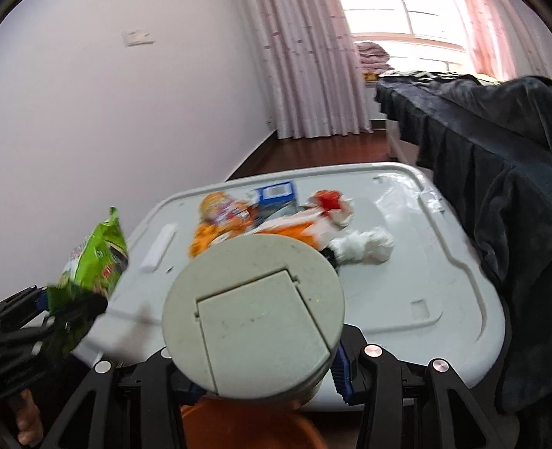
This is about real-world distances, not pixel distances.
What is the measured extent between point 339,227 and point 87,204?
0.72 meters

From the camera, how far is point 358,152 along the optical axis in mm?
1548

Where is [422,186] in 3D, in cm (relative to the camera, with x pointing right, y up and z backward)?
(26.7, 7.7, -37.0)

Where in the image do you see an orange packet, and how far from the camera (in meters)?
(228,222), 0.370 meters

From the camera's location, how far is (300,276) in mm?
69

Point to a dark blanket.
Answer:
(500,176)

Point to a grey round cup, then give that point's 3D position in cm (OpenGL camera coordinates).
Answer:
(255, 318), at (-0.6, -2.6, -6.1)

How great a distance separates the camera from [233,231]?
1.201 ft

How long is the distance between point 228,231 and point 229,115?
127.6cm

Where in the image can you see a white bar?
[158,249]

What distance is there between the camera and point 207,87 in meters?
1.13

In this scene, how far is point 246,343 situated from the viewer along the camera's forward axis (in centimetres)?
5.7

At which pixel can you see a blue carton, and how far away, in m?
(274, 193), 0.363 m

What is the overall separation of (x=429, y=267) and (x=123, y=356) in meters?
0.41

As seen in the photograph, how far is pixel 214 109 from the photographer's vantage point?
3.997 ft

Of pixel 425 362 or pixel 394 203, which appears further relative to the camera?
pixel 394 203

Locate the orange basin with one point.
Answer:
[255,444]

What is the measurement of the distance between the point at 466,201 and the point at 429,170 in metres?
0.23

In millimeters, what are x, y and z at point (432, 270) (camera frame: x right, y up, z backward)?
(188, -49, -234)

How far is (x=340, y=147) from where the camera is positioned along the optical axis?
1.69m

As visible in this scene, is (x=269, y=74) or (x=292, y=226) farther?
(x=269, y=74)

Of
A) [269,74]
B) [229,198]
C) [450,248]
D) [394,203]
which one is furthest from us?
[269,74]

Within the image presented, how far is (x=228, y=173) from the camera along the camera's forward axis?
1380mm
